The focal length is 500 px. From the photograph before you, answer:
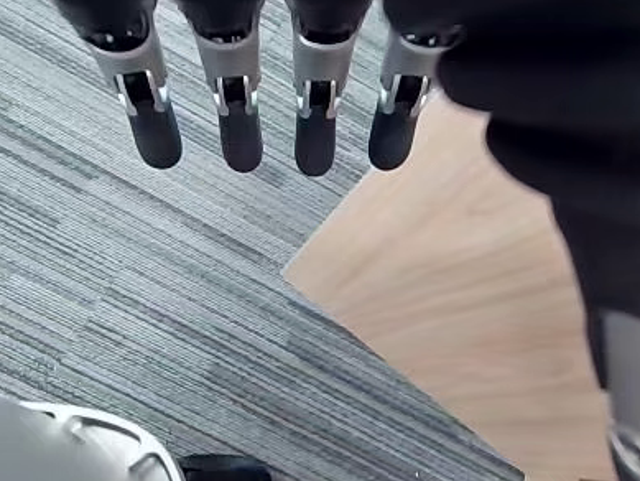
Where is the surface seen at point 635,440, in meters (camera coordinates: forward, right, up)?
(0.070, 0.043, -0.028)

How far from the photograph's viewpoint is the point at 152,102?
13.1 cm

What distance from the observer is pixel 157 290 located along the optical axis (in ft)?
1.958

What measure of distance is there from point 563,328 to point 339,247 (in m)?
0.194

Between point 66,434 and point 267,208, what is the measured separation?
54.1cm

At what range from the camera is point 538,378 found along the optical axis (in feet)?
1.438

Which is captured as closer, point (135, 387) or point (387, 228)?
point (387, 228)

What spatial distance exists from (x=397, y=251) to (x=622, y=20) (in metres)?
0.374

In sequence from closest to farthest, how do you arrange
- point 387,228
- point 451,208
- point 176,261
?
point 451,208, point 387,228, point 176,261

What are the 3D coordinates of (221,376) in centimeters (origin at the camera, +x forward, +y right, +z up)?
(58.6, -11.8, -16.2)

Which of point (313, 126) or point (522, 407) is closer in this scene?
point (313, 126)

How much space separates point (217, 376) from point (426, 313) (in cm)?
26.8

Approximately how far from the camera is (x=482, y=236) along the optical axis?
1.130 ft

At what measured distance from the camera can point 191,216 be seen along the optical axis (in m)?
0.644

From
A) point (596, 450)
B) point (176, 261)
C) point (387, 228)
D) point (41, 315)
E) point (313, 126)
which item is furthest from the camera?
point (176, 261)

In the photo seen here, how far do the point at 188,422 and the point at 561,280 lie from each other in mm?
421

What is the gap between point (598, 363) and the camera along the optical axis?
0.069 metres

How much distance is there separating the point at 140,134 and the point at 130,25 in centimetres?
4.9

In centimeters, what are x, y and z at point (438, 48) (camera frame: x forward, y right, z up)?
(10.9, 2.5, 4.1)

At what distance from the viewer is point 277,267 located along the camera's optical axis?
0.658 m

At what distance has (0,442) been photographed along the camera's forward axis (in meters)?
0.124

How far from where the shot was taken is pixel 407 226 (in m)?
0.383

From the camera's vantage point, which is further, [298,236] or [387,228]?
[298,236]
